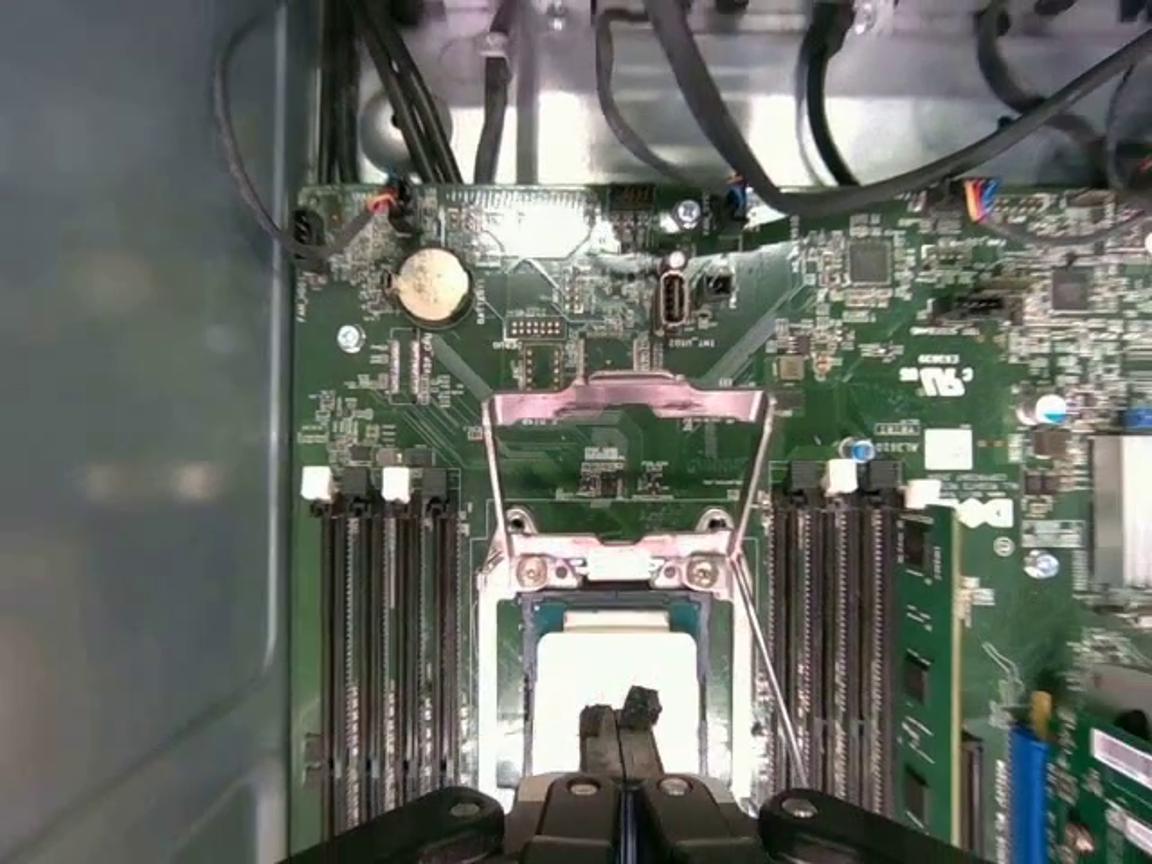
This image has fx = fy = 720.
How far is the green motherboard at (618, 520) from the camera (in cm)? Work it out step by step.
True size ≈ 22.9 cm
Endpoints: (294, 517), (1121, 527)
Size in the image = √((1121 - 294)² + (527 - 517)²) = 827 px
Distance = focal length × true size / size in the image = 720 × 22.9 / 827 = 19.9 cm
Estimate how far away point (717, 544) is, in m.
0.20
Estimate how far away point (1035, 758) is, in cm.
19.2
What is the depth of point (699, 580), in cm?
19.6
